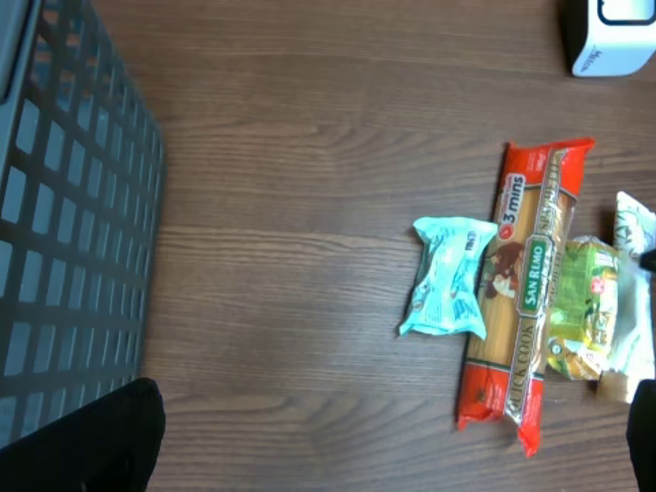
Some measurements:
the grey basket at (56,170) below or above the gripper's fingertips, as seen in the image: above
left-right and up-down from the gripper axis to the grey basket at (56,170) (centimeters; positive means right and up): -18.0, +0.5
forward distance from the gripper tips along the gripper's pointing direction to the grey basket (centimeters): 16.1
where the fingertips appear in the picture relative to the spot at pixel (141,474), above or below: above
